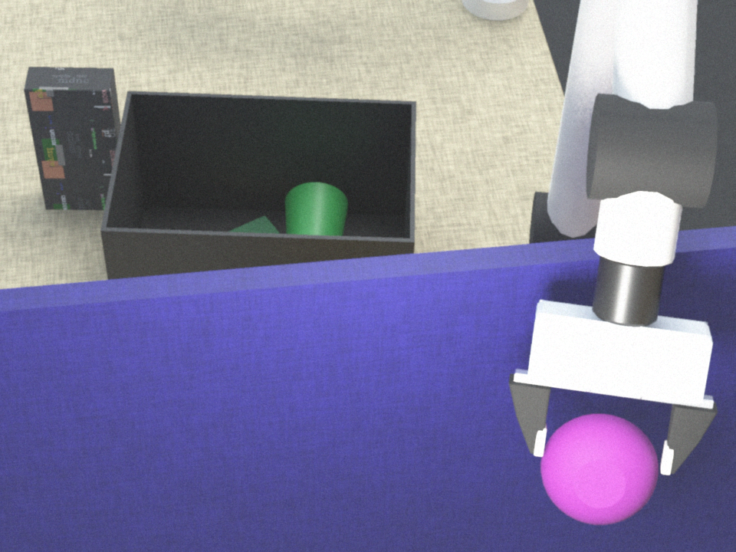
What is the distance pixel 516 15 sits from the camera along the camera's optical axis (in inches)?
78.80

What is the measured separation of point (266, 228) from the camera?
1711 mm

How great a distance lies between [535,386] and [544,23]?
8.112 ft

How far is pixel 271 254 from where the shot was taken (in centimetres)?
153.1

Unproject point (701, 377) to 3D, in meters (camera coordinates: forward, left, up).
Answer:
(1.047, -0.220, -0.067)

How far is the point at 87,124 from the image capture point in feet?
5.473

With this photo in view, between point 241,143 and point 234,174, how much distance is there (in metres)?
0.047

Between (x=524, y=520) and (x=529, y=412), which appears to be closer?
(x=529, y=412)

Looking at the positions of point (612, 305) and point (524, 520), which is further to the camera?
point (524, 520)

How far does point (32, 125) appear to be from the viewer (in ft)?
5.475

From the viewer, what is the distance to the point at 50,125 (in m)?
1.669

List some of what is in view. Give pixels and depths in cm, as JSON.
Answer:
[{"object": "box", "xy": [73, 133], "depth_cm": 167.8}]

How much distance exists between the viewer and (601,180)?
100.6 centimetres

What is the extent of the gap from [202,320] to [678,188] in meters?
0.336

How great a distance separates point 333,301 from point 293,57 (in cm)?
89.7

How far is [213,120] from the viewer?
1.668 meters

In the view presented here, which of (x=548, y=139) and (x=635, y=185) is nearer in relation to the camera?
(x=635, y=185)

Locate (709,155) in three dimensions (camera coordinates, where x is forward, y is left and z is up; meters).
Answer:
(0.994, -0.214, 0.076)
